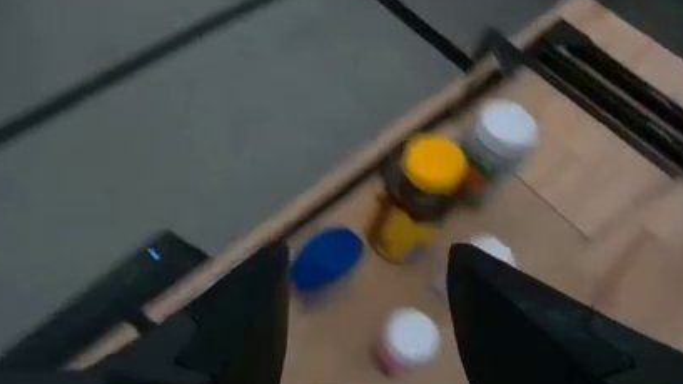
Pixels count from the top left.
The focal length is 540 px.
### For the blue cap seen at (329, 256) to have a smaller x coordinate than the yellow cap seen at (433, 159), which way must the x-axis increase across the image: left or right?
right

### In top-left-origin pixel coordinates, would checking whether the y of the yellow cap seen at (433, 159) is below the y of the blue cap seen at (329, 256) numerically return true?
yes

